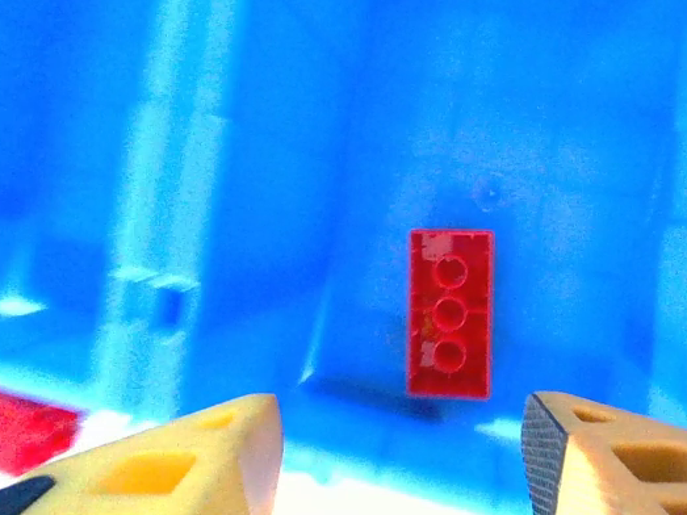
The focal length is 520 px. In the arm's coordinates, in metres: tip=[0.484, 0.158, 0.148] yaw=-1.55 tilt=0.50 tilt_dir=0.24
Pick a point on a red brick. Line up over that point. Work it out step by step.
Red brick: at (449, 312)
Spot straight below the gripper: (434, 327)
Error right in the picture ~ 0.005 m
Error up in the picture ~ 0.006 m
Picture right, in the arm's axes = (cos(yaw), sin(yaw)) = (cos(-1.55), sin(-1.55)) = (0.021, -1.000)
Picture up, in the arm's axes = (-sin(yaw), cos(yaw)) = (1.000, 0.021)
Move = error right * picture right + error up * picture up = 0.005 * (0.021, -1.000) + 0.006 * (1.000, 0.021) = (0.006, -0.005) m
New position = tip + move = (0.484, 0.158) + (0.006, -0.005) = (0.490, 0.153) m
Distance to move = sqrt(0.006**2 + (-0.005)**2) = 0.008 m
Lined up before moving (within 0.02 m)? 0.008 < 0.02, so yes
